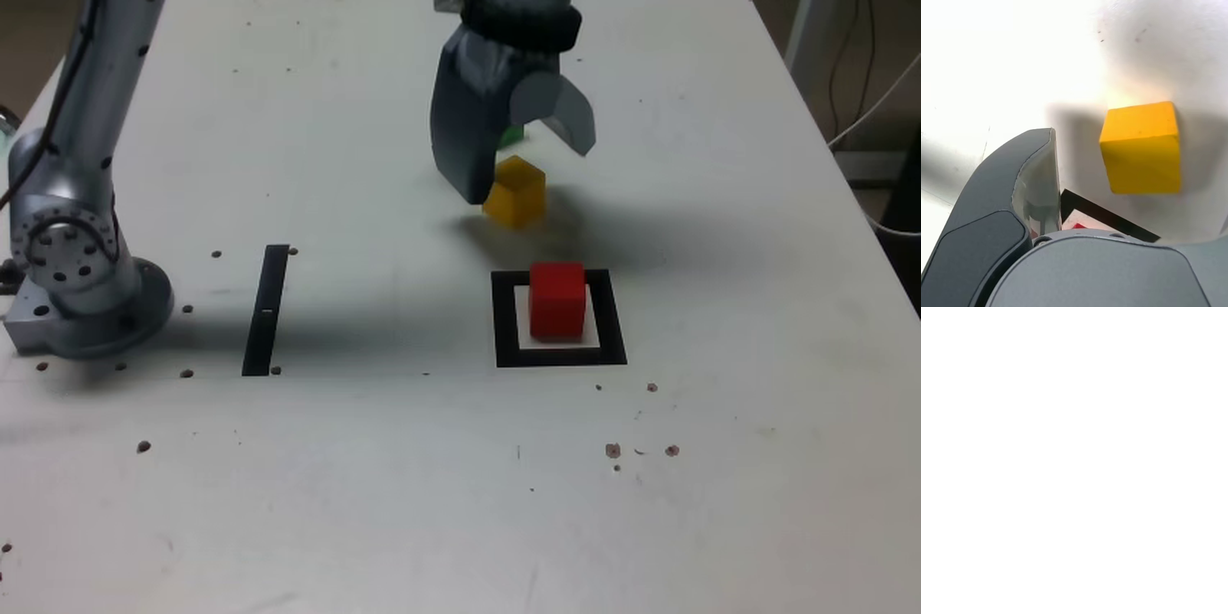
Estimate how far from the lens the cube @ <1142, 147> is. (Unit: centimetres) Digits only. 13.5
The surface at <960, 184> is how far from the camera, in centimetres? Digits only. 25.4
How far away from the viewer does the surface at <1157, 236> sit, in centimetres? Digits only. 23.1
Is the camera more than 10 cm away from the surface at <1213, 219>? yes
